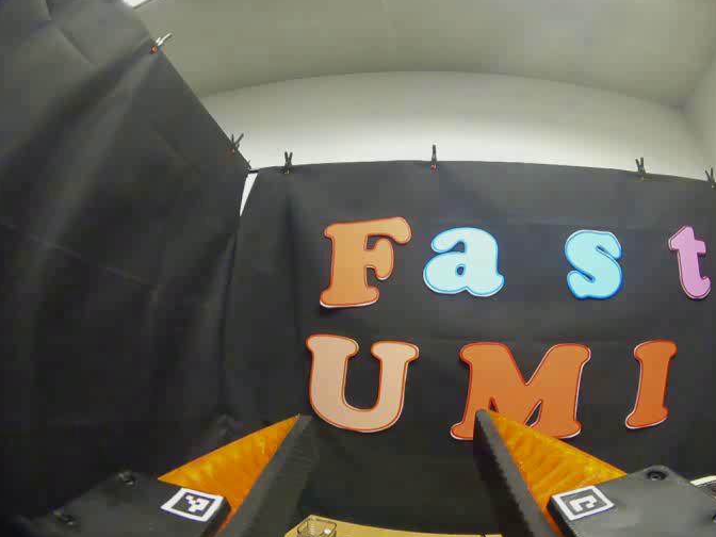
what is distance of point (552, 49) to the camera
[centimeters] ~164.8cm
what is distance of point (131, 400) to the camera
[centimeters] ~58.3cm
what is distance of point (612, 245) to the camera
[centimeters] ~75.2cm
